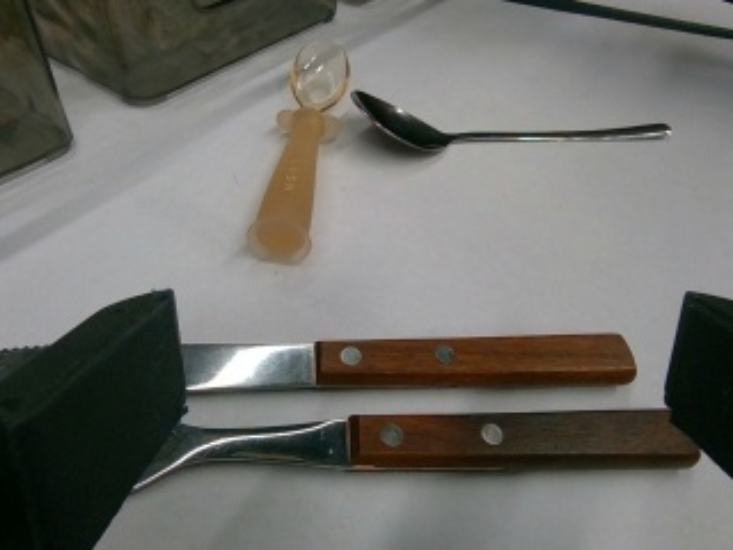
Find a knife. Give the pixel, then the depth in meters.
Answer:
(473, 358), 0.145 meters

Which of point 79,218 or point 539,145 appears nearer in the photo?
point 79,218

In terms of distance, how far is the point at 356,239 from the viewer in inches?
7.26

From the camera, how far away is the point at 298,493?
124 millimetres

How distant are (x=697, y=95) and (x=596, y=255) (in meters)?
0.196

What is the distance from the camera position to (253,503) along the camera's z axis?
12.1 centimetres

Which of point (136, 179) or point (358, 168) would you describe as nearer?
point (136, 179)

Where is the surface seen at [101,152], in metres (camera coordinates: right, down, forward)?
(-0.103, -0.048, 0.196)

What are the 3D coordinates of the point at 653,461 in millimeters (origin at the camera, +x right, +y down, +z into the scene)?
(79, 51, 134)

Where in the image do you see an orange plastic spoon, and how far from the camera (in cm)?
(296, 186), 17.7 cm

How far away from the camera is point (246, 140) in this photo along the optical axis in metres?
0.213

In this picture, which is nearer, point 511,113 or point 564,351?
point 564,351

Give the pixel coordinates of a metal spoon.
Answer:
[491,136]

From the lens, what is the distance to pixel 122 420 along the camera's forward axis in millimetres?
68

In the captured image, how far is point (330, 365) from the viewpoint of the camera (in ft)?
0.455

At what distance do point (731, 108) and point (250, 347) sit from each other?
333mm

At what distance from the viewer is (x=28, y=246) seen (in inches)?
6.36

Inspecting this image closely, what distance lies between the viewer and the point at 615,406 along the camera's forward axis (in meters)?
0.152

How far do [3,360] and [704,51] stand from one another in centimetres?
45.8

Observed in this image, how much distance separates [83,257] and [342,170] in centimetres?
10.2

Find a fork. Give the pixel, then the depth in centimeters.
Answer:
[523,438], 13.0 centimeters
